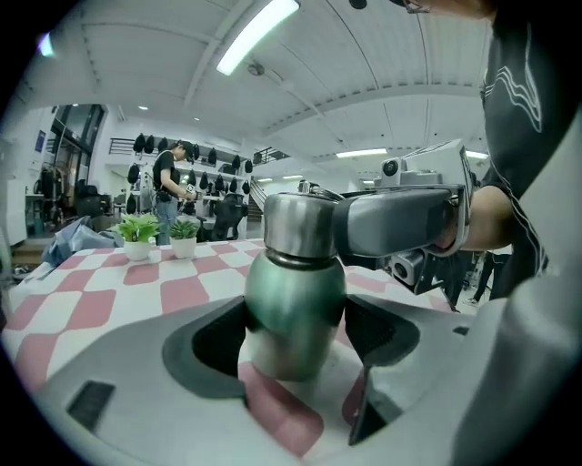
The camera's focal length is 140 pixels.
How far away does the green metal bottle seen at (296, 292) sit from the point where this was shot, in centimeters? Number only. 7.5
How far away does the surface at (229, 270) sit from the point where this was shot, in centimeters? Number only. 25.1
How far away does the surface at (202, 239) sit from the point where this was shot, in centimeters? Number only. 189.7
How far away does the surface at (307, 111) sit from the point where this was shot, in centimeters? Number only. 205.9
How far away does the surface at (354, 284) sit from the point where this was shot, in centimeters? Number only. 25.1
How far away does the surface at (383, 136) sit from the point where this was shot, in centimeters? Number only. 232.8
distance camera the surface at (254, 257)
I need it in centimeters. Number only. 34.6
